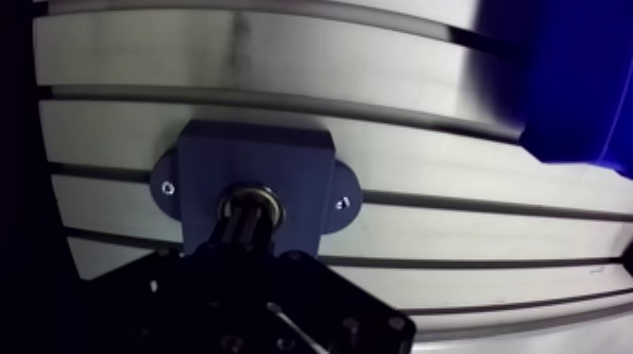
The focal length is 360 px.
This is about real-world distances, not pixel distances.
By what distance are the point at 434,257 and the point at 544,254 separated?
105 millimetres

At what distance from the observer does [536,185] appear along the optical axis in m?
0.213

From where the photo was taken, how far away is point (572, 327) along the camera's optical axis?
0.952ft

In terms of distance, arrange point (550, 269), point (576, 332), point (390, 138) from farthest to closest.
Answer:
point (576, 332) > point (550, 269) > point (390, 138)

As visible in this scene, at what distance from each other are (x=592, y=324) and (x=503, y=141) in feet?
0.945

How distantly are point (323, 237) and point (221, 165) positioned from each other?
83 mm

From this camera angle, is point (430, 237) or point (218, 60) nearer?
point (218, 60)

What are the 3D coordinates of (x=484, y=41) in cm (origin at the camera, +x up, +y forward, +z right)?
(8.1, 17.4, 9.6)

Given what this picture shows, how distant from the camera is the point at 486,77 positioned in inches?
6.95

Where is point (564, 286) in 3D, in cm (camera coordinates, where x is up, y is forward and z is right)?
(-9.4, 27.0, 23.7)

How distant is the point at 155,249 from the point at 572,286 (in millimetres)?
362

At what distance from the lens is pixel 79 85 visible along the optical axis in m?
0.171

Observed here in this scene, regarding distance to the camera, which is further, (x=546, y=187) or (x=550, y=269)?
(x=550, y=269)

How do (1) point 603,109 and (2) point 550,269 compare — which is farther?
(2) point 550,269

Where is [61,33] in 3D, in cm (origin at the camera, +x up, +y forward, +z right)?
(8.4, 14.9, -13.7)

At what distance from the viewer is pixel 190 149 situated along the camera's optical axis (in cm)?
16.7

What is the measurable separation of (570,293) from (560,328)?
0.045 metres

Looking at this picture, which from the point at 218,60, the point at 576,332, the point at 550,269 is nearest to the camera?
the point at 218,60

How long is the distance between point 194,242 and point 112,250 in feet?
0.266

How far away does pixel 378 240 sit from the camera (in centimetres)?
22.5

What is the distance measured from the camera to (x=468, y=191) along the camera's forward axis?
211mm

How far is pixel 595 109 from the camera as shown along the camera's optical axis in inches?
4.75

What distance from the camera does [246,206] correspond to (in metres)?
0.172
